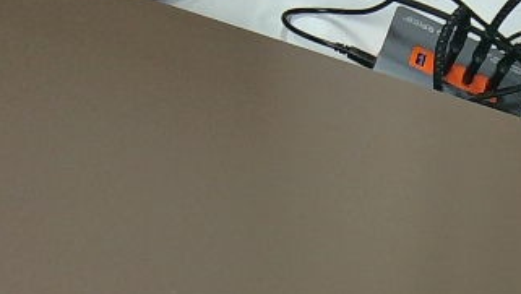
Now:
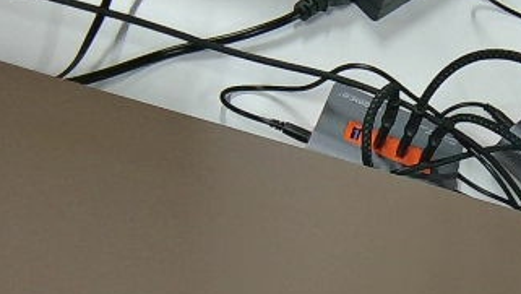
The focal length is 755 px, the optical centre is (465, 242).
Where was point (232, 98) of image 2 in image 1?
[294, 20]
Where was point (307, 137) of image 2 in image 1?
[372, 62]
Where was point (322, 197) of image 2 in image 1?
[396, 123]
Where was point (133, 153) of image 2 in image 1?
[207, 73]
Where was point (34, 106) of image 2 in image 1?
[106, 21]
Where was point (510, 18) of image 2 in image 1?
out of view
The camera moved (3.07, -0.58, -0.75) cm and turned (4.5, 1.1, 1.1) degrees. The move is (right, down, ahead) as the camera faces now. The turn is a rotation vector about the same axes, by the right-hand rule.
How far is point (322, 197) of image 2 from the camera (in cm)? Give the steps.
In image 1: (396, 123)
Lens distortion: small
With the camera's turn undone = (396, 123) rotated by (-4.5, -1.1, -1.1) degrees = (380, 184)
Parallax in x = 380 - 322 = 58 px
Pixels from centre = 380 - 465 = -85 px
Depth = (focal length * move right - pixels from centre * move ahead) / parallax = (755 * 3.07 - (-85) * (-0.75)) / 58 = (2317.85 - 63.75) / 58 = 2254.1 / 58 = 38.9 cm
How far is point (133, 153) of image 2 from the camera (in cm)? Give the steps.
In image 1: (207, 73)
Lens distortion: small
With the camera's turn undone = (207, 73) rotated by (-4.5, -1.1, -1.1) degrees = (192, 138)
Parallax in x = 192 - 133 = 59 px
Pixels from centre = 192 - 465 = -273 px
Depth = (focal length * move right - pixels from centre * move ahead) / parallax = (755 * 3.07 - (-273) * (-0.75)) / 59 = (2317.85 - 204.75) / 59 = 2113.1 / 59 = 35.8 cm
